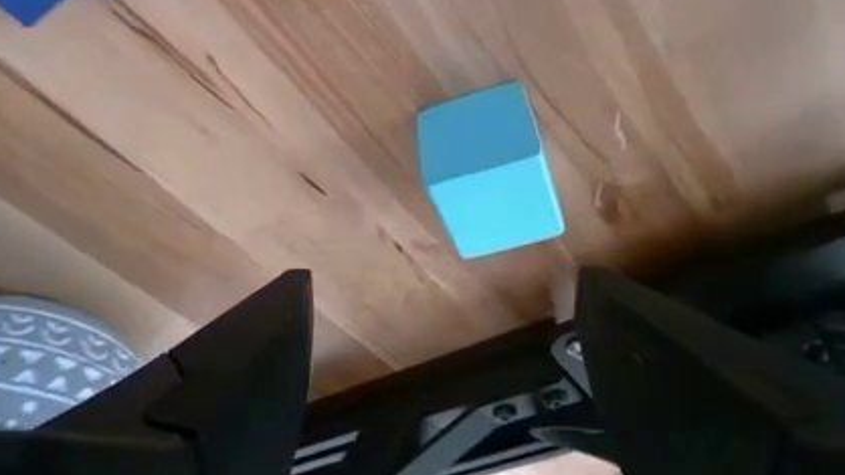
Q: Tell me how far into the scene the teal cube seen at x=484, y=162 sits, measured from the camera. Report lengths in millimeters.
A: 155 mm or so.
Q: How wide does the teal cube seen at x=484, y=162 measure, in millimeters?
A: About 28 mm.
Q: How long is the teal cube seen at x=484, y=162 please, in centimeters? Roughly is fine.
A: Approximately 4 cm.
